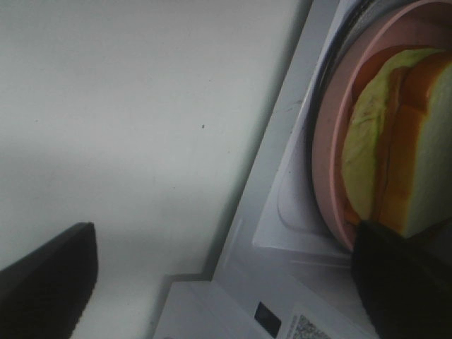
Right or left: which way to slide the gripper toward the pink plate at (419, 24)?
right
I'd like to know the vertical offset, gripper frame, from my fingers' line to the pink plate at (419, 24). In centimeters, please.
up: 6.9
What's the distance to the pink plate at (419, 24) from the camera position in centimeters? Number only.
27.6
